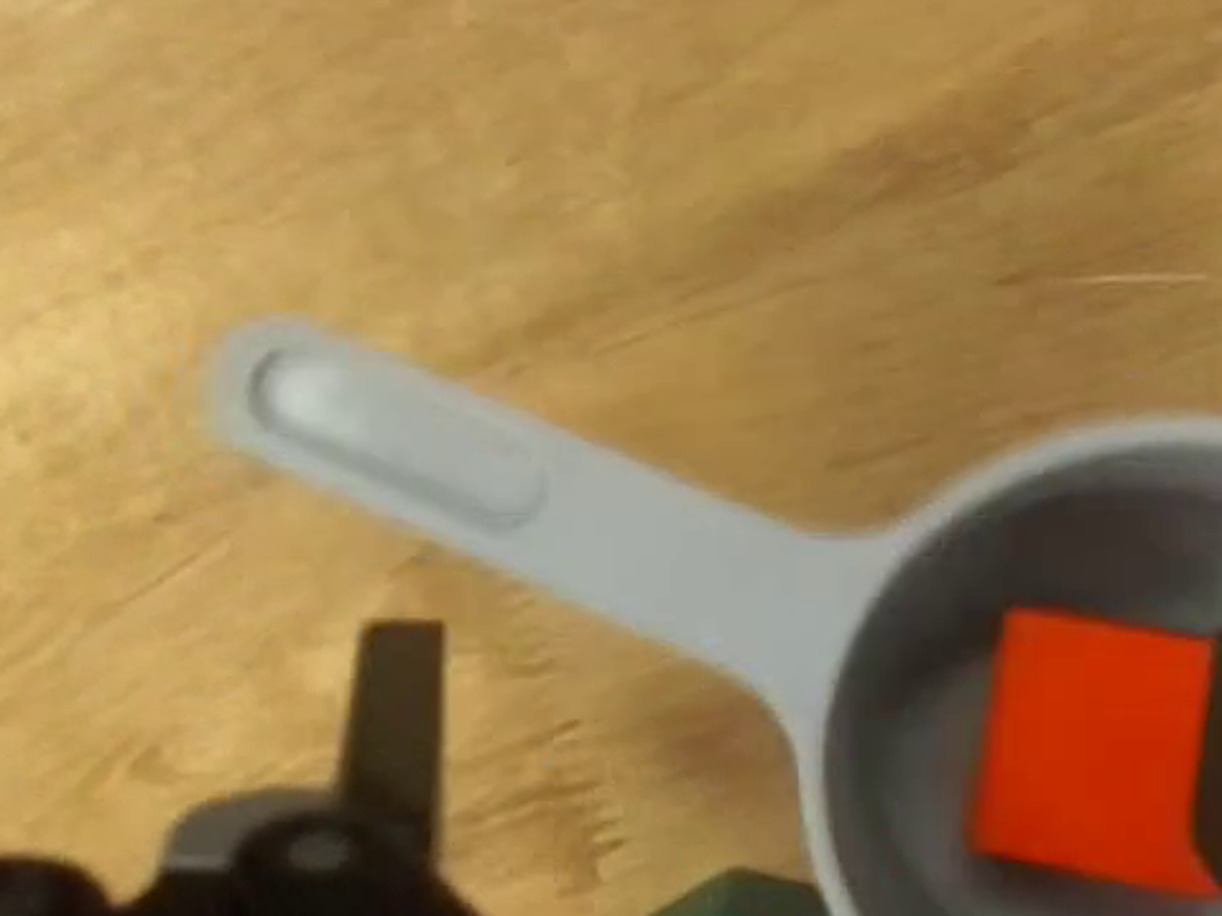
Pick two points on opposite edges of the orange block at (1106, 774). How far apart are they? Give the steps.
Physical span ≈ 3.3 cm
Opposite edges: (1088, 879), (1134, 625)
Span in the image = √((1134 − 1088)² + (879 − 625)²) = 258 px
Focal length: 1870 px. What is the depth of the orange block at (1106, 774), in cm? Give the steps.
Depth = focal length × physical span / span in the image = 1870 × 3.3 / 258 = 23.9 cm
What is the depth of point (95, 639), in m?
0.299
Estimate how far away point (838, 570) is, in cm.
22.0
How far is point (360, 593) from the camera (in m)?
0.291
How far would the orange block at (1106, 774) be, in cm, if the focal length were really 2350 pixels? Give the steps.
Depth = focal length × physical span / span in the image = 2350 × 3.3 / 258 = 30.1 cm
